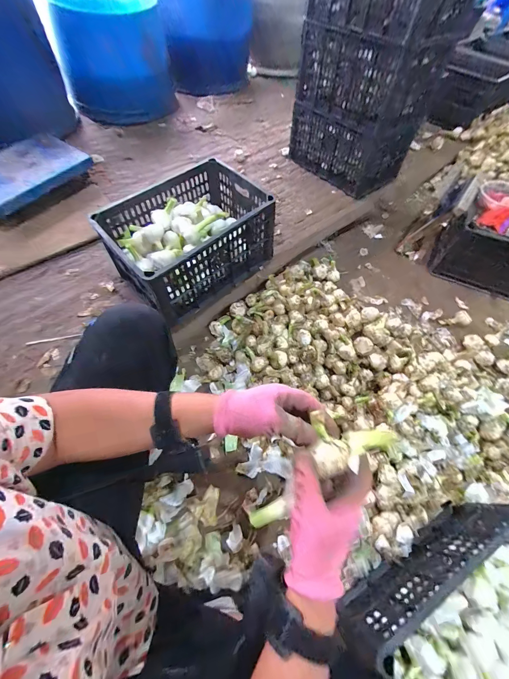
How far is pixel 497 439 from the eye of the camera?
2.535 ft

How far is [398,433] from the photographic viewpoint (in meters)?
0.734

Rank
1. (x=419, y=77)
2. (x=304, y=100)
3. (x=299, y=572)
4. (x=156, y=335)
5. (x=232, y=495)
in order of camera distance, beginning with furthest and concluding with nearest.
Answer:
(x=304, y=100), (x=419, y=77), (x=232, y=495), (x=156, y=335), (x=299, y=572)

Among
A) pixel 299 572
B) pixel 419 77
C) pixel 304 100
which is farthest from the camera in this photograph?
pixel 304 100

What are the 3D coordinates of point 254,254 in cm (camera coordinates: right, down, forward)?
(-0.1, -26.9, 87.5)

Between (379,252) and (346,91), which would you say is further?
(379,252)

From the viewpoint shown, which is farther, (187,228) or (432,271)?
(432,271)

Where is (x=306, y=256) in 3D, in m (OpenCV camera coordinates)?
(0.217, -0.342, 1.135)

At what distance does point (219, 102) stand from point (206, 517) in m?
1.845

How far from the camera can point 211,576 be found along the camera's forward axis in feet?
1.889

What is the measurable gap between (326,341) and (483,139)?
1392 millimetres

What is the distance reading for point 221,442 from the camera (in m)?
0.758

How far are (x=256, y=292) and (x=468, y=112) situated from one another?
4.785 feet

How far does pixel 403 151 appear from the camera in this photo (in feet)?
3.560

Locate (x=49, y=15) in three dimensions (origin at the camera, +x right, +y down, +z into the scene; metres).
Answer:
(-0.678, -1.072, 0.911)

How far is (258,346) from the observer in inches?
33.29

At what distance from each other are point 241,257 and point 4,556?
77.6 centimetres

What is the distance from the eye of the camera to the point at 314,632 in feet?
0.821

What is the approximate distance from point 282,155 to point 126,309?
3.918 feet

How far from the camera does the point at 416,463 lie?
29.05 inches

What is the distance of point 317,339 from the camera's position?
0.895m

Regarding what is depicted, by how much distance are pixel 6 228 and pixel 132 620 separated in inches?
43.83
